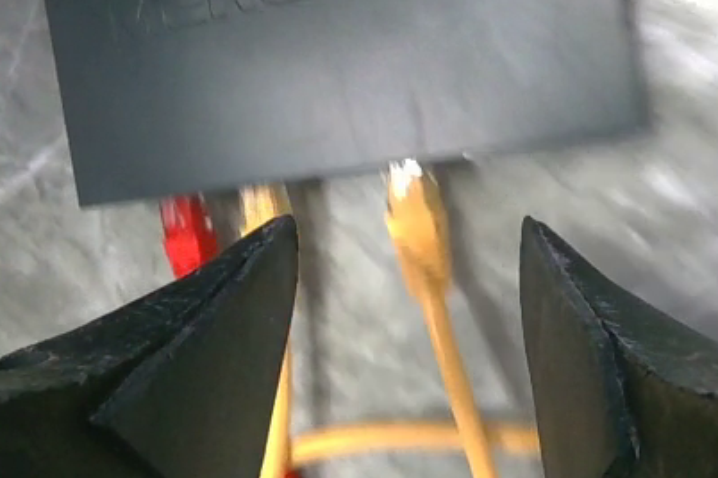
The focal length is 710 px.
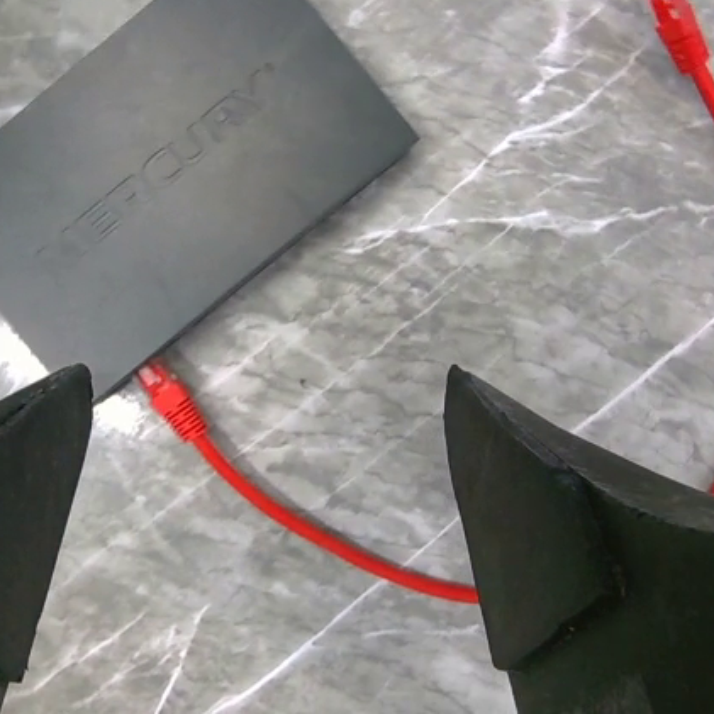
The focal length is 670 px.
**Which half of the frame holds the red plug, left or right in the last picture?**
right

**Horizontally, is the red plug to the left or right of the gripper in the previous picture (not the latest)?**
left

